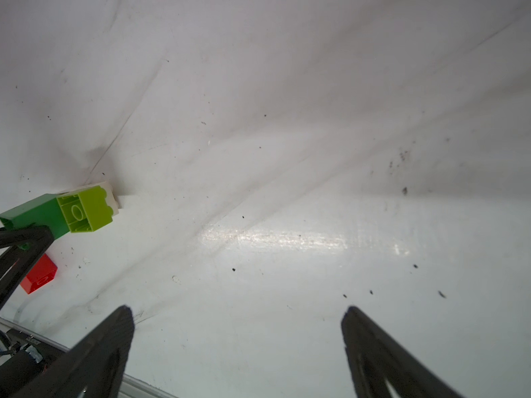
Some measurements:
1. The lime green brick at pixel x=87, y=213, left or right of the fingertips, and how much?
4.8 in to the left, approximately.
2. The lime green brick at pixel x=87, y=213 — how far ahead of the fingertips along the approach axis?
3.6 in.
